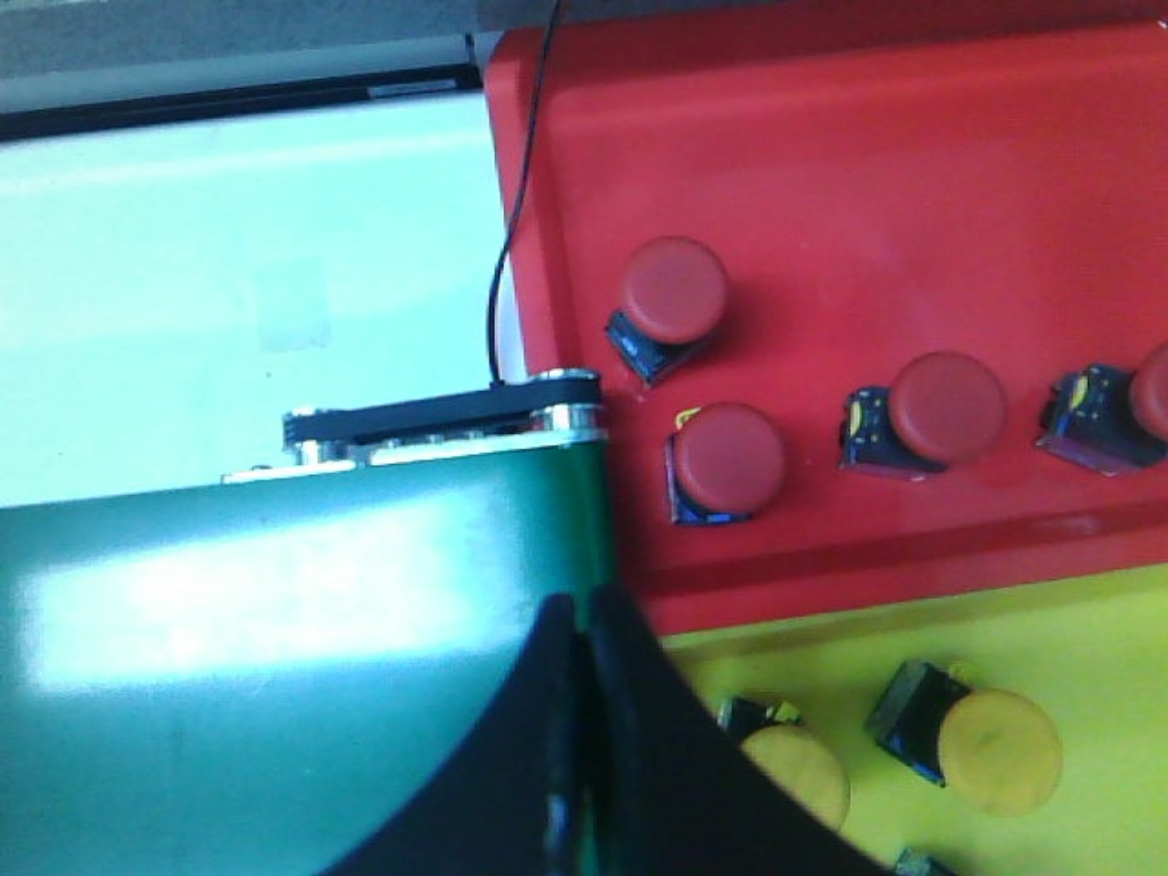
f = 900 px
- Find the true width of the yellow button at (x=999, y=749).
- About 3.7 cm
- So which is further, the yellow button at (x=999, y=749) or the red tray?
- The red tray
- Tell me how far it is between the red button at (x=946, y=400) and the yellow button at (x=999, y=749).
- About 11.0 cm
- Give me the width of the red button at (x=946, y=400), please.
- About 3.7 cm
